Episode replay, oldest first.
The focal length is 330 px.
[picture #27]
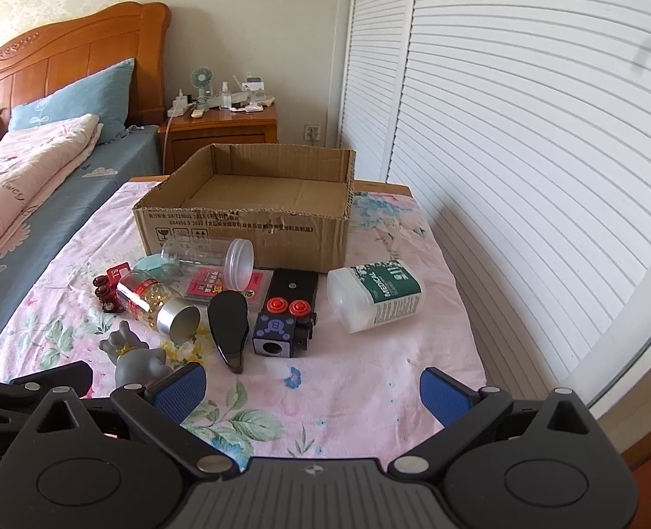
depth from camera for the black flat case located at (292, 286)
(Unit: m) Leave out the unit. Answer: 0.356
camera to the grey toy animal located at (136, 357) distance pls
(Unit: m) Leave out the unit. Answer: 0.227
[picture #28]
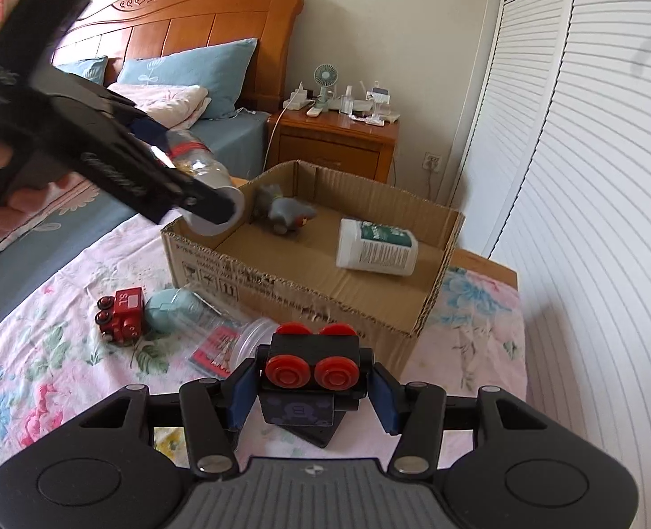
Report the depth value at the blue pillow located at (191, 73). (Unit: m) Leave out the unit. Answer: 1.089
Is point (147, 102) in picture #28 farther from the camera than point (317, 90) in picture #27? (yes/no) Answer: No
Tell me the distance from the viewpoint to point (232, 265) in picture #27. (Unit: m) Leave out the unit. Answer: 0.310
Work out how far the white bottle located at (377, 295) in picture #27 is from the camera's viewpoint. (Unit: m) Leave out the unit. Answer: 0.304
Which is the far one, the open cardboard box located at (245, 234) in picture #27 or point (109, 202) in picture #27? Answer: point (109, 202) in picture #27
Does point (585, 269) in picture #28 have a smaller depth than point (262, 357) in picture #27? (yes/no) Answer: No
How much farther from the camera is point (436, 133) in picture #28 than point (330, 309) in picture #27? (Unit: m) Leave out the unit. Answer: 1.060
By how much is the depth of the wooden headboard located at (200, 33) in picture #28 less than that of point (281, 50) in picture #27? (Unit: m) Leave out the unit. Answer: 0.178
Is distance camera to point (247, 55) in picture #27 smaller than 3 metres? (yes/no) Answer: Yes
